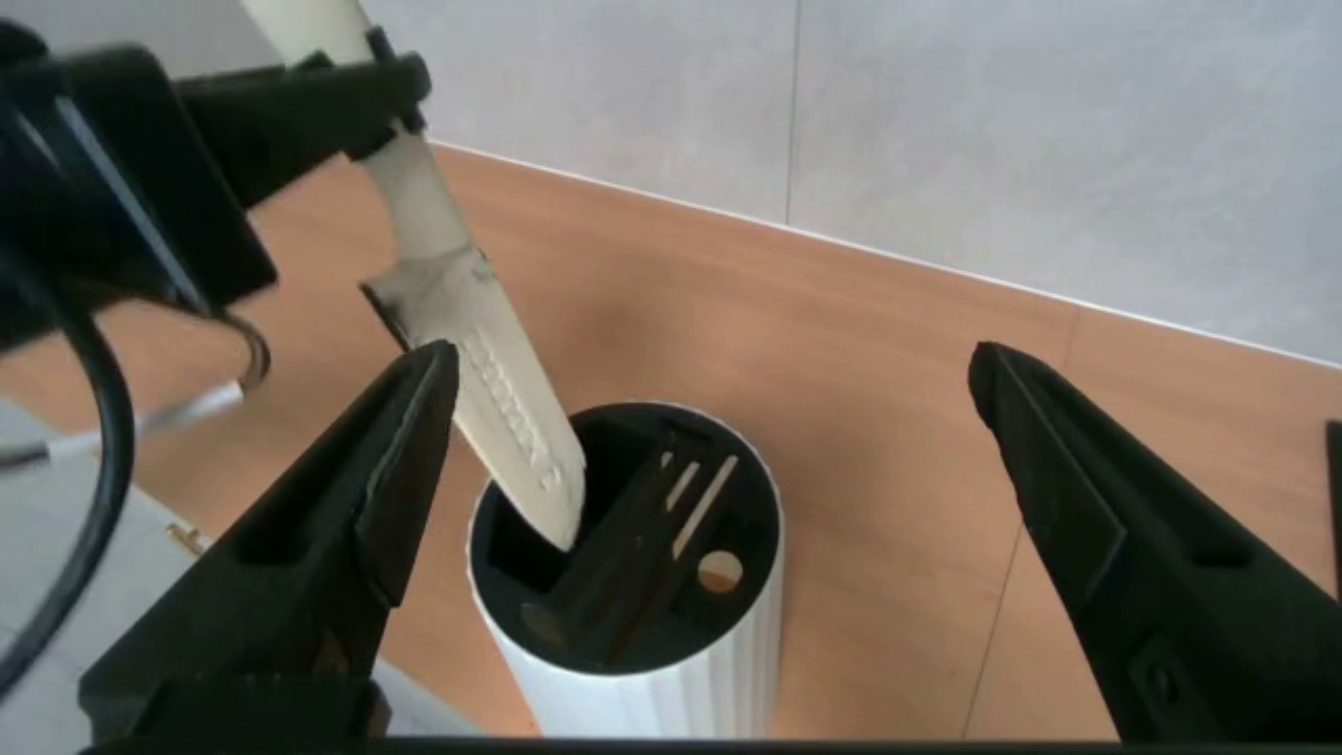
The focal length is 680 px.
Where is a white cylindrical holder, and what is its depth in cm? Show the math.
Pixel: (632, 619)
Edges: (470, 570), (783, 570)
Size in pixels = 783 - 470 = 313 px
True size ≈ 14.4 cm
Distance from the camera = focal length × true size / size in pixels = 680 × 14.4 / 313 = 31.3 cm
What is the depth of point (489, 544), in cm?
32.7
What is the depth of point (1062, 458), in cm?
9.6
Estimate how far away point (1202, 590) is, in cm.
7.1
